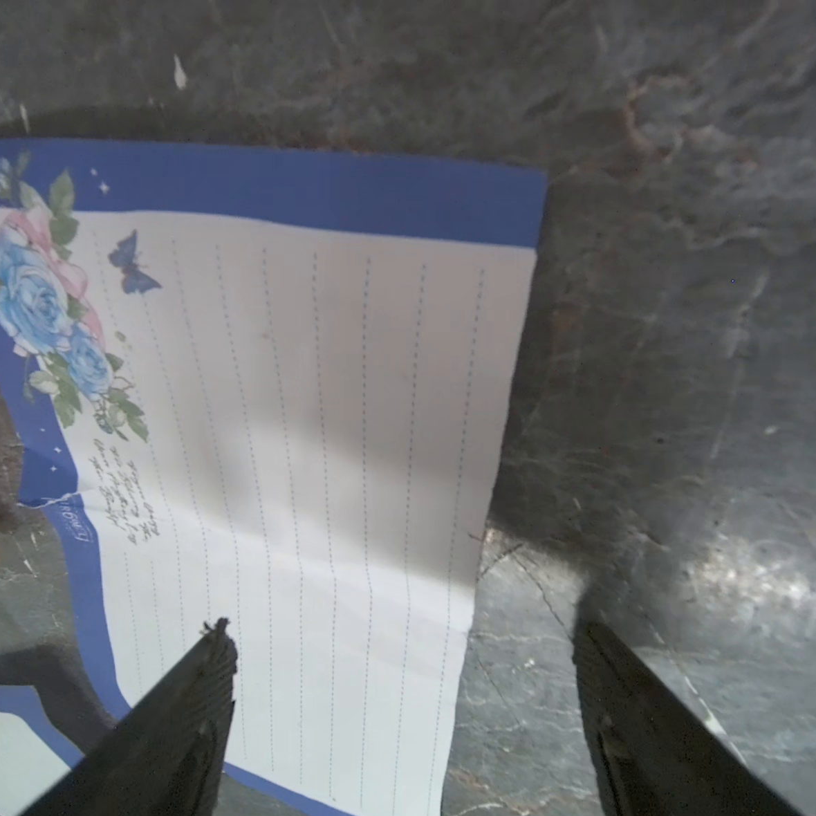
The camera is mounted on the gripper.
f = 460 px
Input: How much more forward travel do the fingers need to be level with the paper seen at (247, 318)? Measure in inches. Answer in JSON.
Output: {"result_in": 1.0}
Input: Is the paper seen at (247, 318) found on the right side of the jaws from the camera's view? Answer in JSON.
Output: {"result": false}
